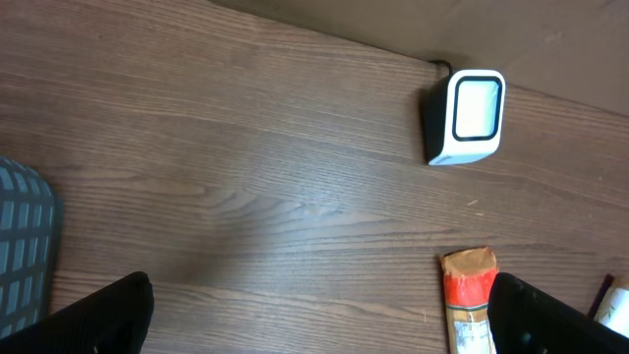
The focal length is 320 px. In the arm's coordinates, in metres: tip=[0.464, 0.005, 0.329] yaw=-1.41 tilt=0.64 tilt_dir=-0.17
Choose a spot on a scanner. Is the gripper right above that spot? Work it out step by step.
Scanner: pixel (467, 117)
Spot straight below the gripper: (254, 240)
Offset right in the picture: about 0.270 m
Offset up in the picture: about 0.163 m
Picture right, in the arm's axes = (cos(yaw), sin(yaw)) = (cos(-1.41), sin(-1.41)) = (0.160, -0.987)
Picture up, in the arm's axes = (-sin(yaw), cos(yaw)) = (0.987, 0.160)
Move = offset right * picture right + offset up * picture up = 0.270 * (0.160, -0.987) + 0.163 * (0.987, 0.160) = (0.204, -0.240) m
Target = tip + move = (0.464, 0.005) + (0.204, -0.240) = (0.668, -0.235) m
Distance to move = sqrt(0.204^2 + (-0.240)^2) = 0.315 m
Lined up (within 0.02 m)? 0.315 >= 0.02, so no
